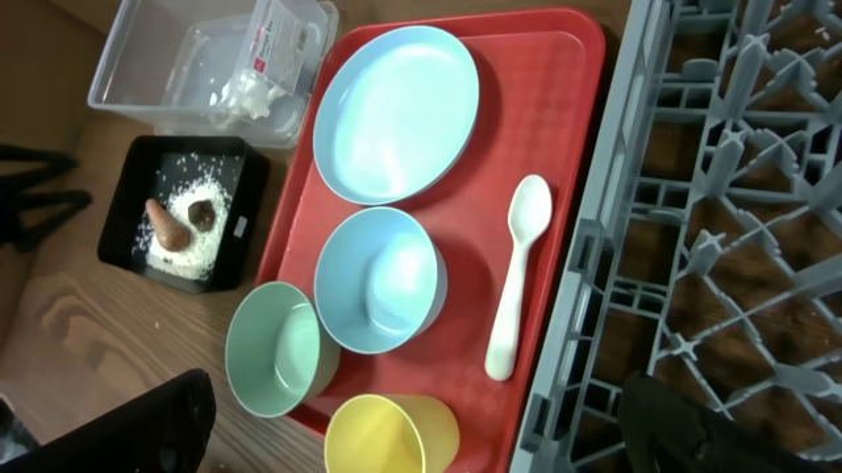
the pale blue bowl at (382, 273) separation from fingertips (inches): 11.8
left/right shift for the mint-green bowl at (282, 350) (inches): left 5.4
estimated depth of the mint-green bowl at (282, 350) (inches): 16.7
